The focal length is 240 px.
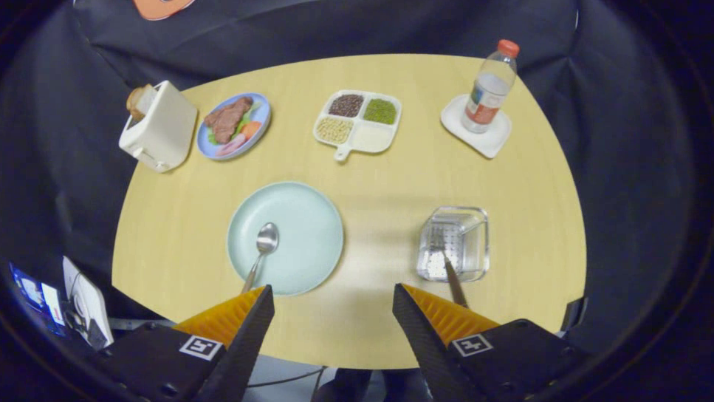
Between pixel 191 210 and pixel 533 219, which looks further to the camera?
pixel 191 210

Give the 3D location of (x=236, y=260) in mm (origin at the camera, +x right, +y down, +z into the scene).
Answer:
(-201, 120, 356)

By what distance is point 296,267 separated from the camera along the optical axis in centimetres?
35.9

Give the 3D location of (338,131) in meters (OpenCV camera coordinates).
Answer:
(-0.035, -0.154, 0.445)

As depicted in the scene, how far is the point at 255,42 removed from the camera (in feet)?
1.802

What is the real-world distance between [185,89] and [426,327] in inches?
41.13

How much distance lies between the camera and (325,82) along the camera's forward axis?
54.0 centimetres

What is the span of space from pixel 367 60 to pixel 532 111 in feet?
1.617

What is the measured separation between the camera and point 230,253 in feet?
1.162

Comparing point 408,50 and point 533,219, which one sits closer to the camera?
point 533,219

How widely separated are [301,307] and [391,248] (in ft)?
0.587

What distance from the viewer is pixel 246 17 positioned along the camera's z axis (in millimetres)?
443

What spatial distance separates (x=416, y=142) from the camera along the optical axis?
43.7 cm

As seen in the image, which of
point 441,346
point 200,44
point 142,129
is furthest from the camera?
point 200,44

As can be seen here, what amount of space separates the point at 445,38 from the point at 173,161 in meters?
0.912

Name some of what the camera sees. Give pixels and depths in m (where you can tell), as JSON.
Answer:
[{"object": "fork", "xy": [453, 281], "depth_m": 0.228}, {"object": "wire cutlery holder", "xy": [453, 243]}, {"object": "desk", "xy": [378, 165], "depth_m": 0.424}, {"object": "plate", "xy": [297, 224], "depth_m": 0.387}, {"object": "spoon", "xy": [264, 247], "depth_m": 0.368}]

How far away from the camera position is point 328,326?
318 mm

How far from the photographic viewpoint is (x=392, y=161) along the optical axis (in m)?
0.426
